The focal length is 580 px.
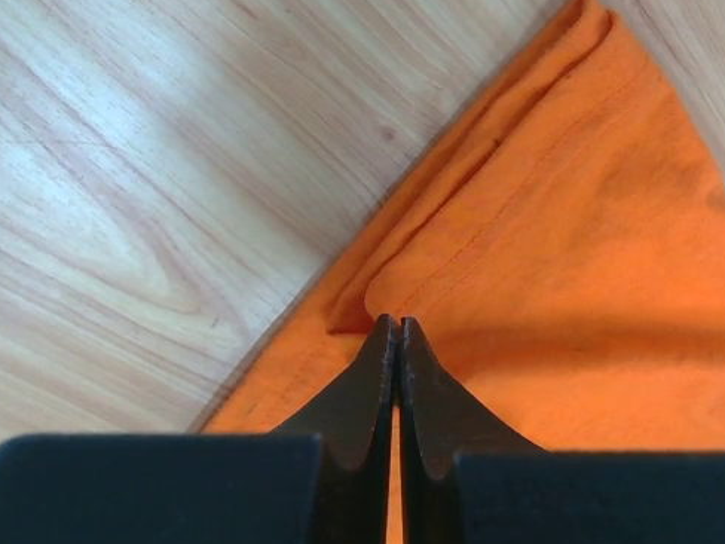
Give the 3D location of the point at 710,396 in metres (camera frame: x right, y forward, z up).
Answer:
(0.125, 0.200, -0.045)

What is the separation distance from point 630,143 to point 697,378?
89mm

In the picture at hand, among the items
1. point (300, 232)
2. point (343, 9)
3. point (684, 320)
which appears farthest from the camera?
point (684, 320)

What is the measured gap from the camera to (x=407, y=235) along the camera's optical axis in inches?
6.16

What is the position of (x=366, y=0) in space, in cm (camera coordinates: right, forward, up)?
(0.1, 13.5, 6.4)

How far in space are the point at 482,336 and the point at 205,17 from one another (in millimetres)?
114

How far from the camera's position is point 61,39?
12.8cm

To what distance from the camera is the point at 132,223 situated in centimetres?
14.8

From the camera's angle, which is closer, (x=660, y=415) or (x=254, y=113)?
(x=254, y=113)

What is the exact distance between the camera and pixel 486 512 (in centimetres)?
3.1

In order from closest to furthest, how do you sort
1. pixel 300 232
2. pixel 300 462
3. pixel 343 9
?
1. pixel 300 462
2. pixel 343 9
3. pixel 300 232

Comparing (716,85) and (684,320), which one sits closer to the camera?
(716,85)

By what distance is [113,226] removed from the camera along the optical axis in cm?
14.7

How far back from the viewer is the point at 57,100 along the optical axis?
0.133 metres

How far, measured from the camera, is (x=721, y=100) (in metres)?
0.164

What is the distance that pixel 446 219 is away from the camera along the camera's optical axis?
6.08 inches

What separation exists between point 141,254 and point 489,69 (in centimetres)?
10.2

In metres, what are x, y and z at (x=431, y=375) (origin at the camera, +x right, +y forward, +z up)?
(0.013, 0.106, -0.019)

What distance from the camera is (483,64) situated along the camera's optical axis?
14.7 centimetres

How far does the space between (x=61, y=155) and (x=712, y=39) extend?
6.85 inches

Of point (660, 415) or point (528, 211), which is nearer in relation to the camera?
point (528, 211)

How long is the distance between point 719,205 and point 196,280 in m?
0.152
